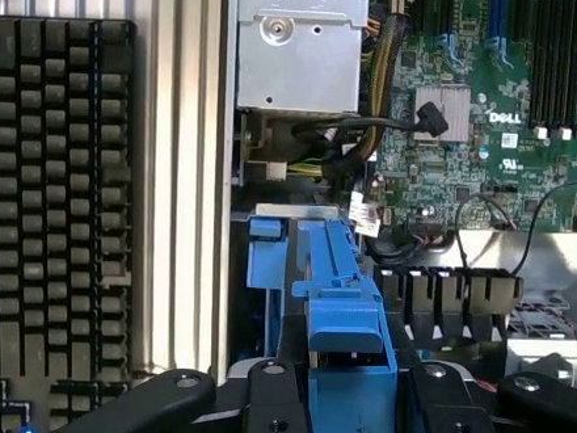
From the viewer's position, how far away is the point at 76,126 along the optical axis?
1.294 ft

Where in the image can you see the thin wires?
(409,240)

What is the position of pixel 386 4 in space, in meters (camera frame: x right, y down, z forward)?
(0.077, -0.167, 0.395)

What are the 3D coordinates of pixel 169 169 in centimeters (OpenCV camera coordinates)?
(-9.8, -3.9, 43.0)

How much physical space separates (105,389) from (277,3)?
33.6cm

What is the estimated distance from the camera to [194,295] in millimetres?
443

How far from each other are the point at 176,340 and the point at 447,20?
346 mm

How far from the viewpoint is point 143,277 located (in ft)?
1.451

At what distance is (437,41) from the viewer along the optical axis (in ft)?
1.313

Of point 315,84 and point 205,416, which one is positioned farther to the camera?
point 315,84

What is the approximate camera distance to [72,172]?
15.81 inches

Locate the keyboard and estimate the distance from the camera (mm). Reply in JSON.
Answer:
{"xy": [54, 235], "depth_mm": 408}

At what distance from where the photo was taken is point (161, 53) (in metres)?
0.418

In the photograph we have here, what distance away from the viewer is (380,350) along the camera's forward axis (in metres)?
0.122

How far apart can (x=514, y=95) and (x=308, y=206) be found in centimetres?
23.4

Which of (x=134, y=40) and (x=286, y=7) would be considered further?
(x=134, y=40)

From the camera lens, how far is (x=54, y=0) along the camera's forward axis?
0.413 meters

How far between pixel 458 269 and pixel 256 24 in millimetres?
230

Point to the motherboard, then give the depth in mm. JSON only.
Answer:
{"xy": [513, 66], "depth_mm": 406}

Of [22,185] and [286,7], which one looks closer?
[286,7]
